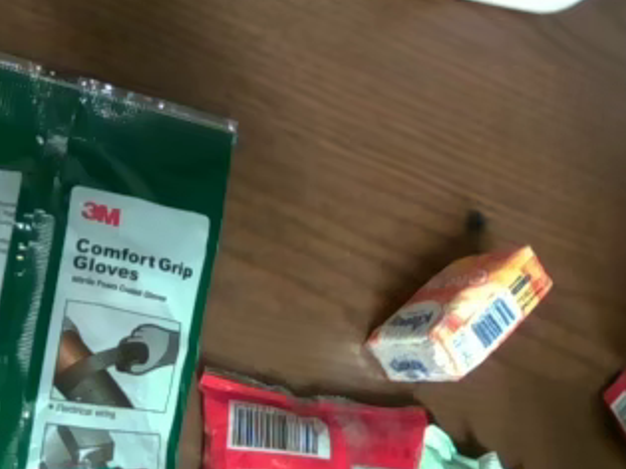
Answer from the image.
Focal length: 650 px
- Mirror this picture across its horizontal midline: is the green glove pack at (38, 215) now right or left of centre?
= left
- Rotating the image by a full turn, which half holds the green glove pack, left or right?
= left
